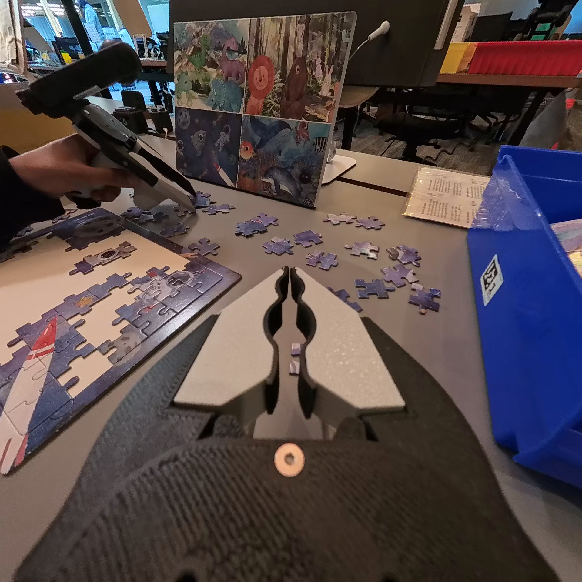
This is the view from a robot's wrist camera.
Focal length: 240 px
distance point column 4, row 370 and the blue bin near column 529, row 299
[metres] Digits only.
0.382

distance the partly filled space puzzle board near column 220, row 277 and the puzzle box near column 252, row 104
[metres] Digits only.
0.288

distance point column 386, row 69 and the printed sheet near column 447, row 195
[metres] Digits only.
0.210

distance point column 458, row 319 and point column 121, row 300
[metres] Digits only.
0.330

